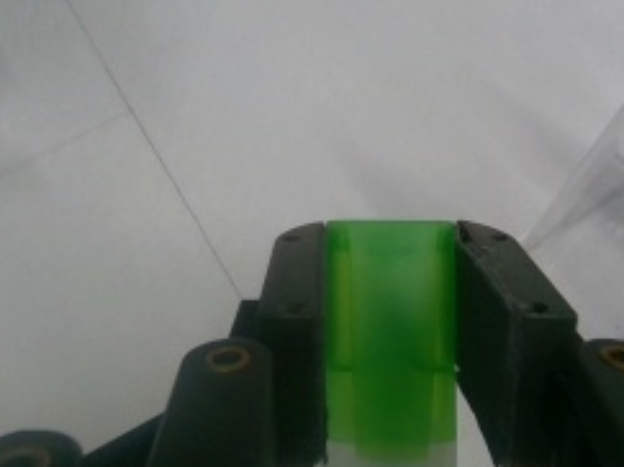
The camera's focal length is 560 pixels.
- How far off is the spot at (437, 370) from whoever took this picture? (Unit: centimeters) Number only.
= 8.6
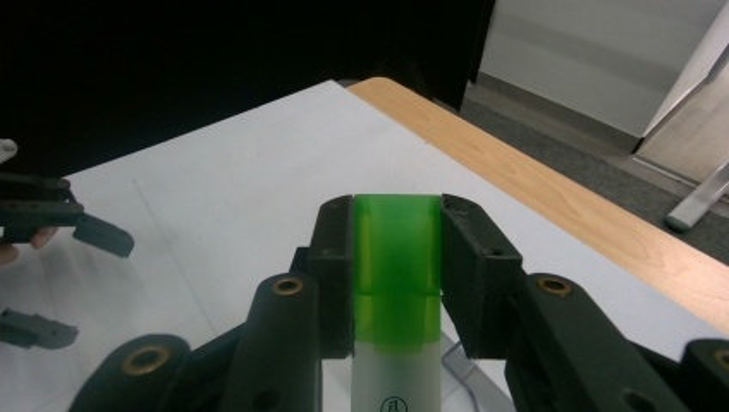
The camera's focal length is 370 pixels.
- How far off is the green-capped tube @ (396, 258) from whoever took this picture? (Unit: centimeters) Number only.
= 8.7
